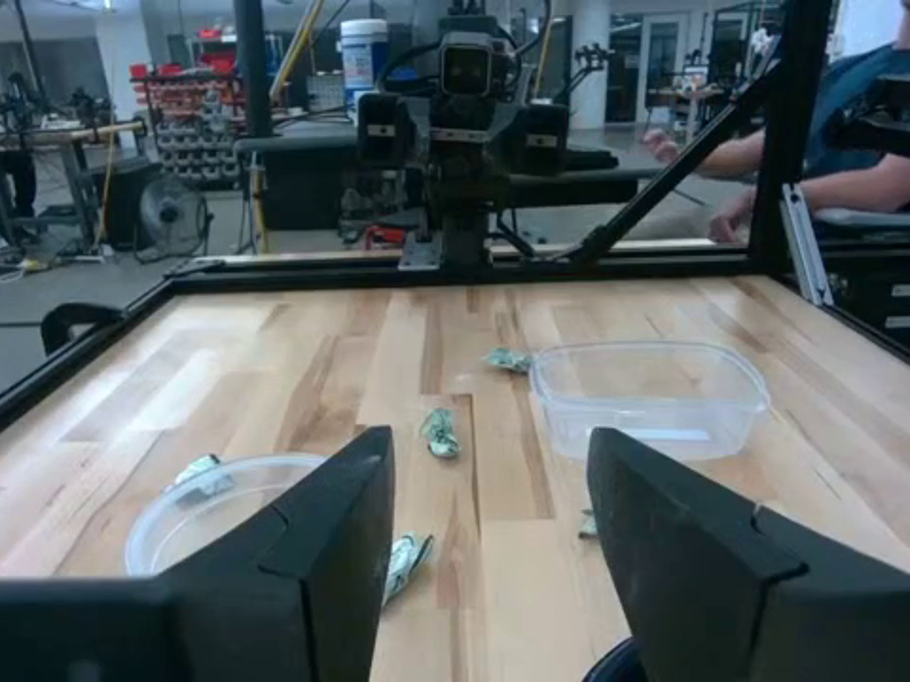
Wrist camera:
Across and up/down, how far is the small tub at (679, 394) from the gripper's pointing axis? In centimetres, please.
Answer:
17.1 cm right, then 13.7 cm down.
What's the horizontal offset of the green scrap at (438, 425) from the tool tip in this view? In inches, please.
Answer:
0.4 in left.
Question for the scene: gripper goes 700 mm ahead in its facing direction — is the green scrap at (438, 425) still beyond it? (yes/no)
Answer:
No.
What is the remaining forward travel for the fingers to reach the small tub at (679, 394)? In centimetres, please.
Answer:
32.7 cm.
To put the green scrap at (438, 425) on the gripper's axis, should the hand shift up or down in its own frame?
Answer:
Down.
